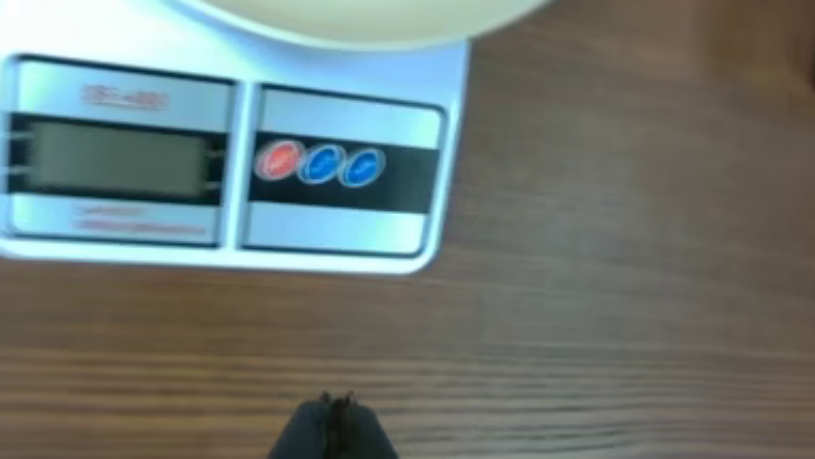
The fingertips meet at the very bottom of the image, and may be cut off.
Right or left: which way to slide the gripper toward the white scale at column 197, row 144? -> left
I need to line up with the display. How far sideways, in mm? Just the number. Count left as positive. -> 76
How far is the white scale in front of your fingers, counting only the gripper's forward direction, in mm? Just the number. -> 134
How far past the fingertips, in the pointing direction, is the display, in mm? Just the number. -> 124
